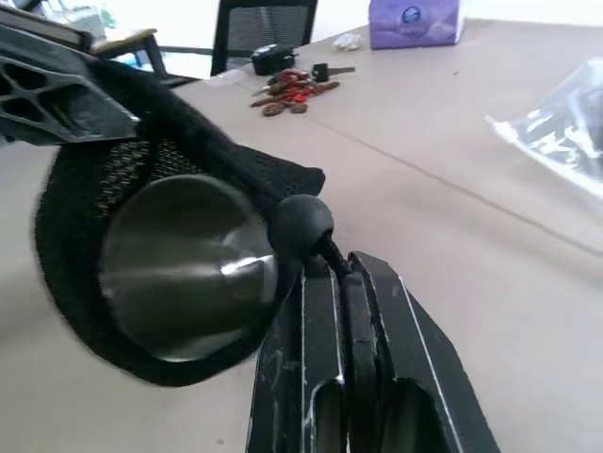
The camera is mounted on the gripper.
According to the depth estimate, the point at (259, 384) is 5.9 centimetres from the camera.
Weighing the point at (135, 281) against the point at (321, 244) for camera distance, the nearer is the point at (321, 244).
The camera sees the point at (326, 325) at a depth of 6.5 centimetres.
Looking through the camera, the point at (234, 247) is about 12.0 centimetres away.
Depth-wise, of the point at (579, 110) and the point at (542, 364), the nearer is the point at (542, 364).
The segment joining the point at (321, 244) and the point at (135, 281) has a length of 6.5 centimetres.
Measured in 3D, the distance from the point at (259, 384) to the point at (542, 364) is 14.4 centimetres.
